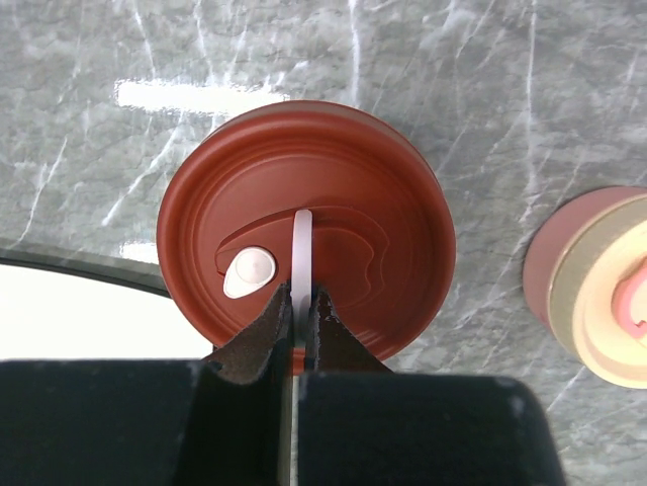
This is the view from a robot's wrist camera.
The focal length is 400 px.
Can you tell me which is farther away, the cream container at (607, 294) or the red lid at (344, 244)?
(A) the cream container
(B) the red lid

(A)

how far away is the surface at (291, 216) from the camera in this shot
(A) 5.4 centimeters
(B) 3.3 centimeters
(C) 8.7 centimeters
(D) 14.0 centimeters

(D)

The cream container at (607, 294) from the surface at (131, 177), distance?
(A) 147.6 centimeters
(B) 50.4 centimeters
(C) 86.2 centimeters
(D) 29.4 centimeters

(D)

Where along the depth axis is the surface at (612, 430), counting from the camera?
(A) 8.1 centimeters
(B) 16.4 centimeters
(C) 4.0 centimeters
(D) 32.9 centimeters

(D)

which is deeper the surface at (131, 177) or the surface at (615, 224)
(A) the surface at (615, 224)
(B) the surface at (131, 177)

(B)

